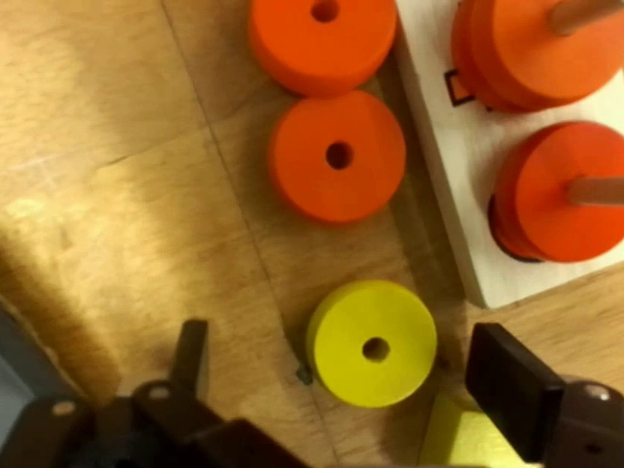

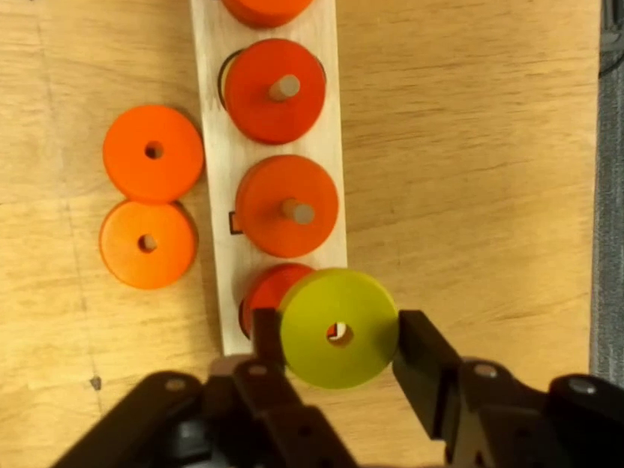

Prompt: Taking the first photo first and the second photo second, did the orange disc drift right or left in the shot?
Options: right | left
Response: left

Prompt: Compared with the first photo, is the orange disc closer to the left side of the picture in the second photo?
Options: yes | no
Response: yes

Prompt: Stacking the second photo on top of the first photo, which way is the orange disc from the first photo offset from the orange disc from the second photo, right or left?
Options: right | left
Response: right

